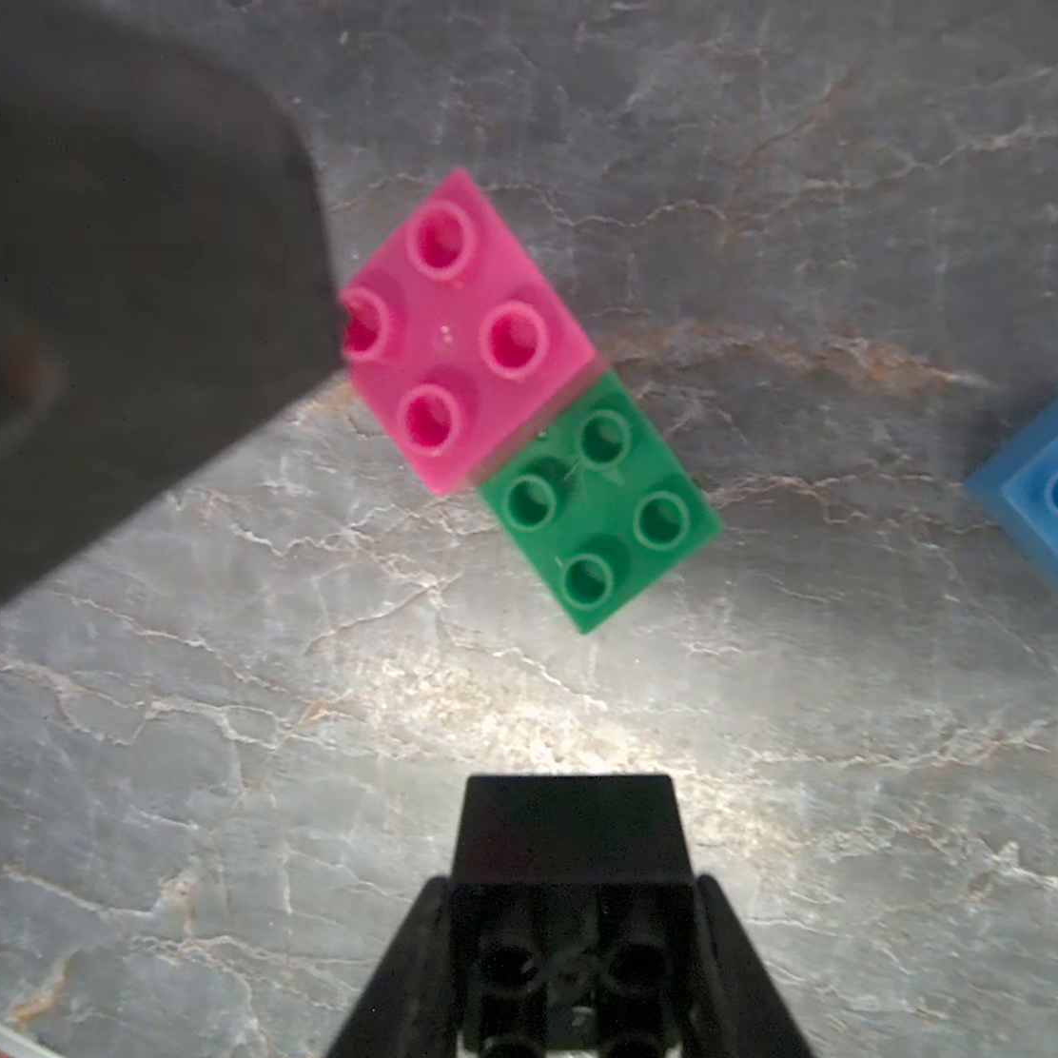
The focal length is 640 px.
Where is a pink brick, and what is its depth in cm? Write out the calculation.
Position in the image: (464, 342)
Endpoints: (366, 401), (540, 273)
Apparent size = √((540 − 366)² + (401 − 273)²) = 216 px
Physical size ≈ 3.1 cm
Depth = focal length × physical size ÷ apparent size = 640 × 3.1 ÷ 216 = 9.2 cm
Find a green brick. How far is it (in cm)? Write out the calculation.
Position in the image: (597, 505)
Endpoints: (527, 556), (668, 449)
Apparent size = √((668 − 527)² + (556 − 449)²) = 177 px
Physical size ≈ 2.9 cm
Depth = focal length × physical size ÷ apparent size = 640 × 2.9 ÷ 177 = 10.5 cm
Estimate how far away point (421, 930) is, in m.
0.081
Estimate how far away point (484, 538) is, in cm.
17.6
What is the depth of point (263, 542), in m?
0.187
